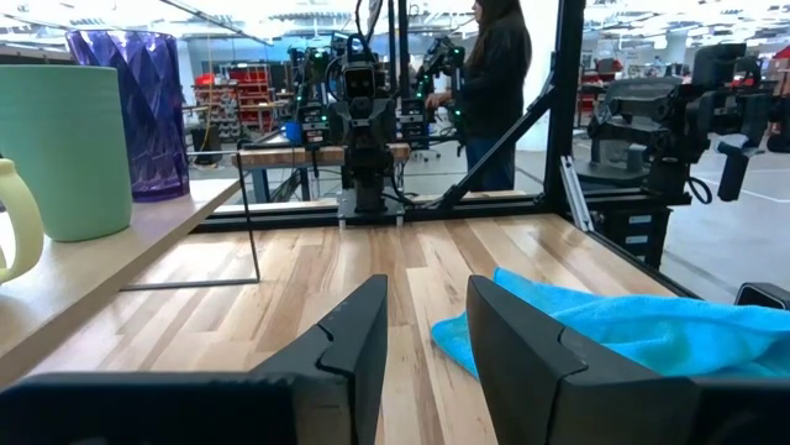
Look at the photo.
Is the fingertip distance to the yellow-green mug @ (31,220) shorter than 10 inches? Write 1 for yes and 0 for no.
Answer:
1
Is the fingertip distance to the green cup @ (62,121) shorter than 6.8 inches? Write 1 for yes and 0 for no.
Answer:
0
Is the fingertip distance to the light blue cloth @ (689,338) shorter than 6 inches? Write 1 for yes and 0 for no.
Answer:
0
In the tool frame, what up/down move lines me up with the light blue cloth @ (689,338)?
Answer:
6.3 inches down
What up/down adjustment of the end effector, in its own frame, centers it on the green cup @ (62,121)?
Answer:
1.2 inches up
